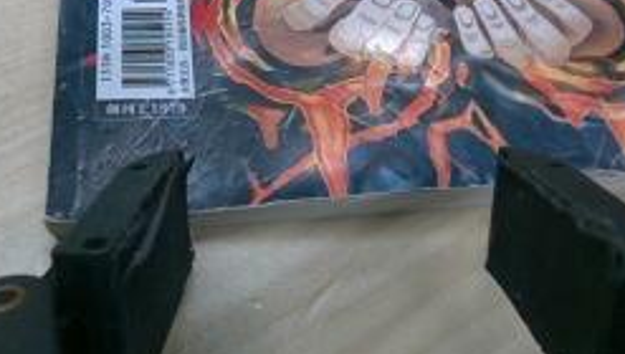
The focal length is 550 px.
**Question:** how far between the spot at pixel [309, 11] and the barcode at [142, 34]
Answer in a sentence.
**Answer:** The Euclidean distance from the spot at pixel [309, 11] to the barcode at [142, 34] measures 3.7 cm.

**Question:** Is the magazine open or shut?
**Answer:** Shut, lying flat

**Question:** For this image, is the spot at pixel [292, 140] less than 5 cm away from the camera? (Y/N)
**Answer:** N

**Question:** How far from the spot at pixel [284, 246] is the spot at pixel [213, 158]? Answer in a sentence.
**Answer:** A straight line from the spot at pixel [213, 158] to the spot at pixel [284, 246] would be 2.5 cm long.

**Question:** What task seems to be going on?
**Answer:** Reaching to pick up a magazine

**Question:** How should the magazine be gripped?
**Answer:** By its edge, without bending the pages

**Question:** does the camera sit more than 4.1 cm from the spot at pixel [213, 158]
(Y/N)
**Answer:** Y

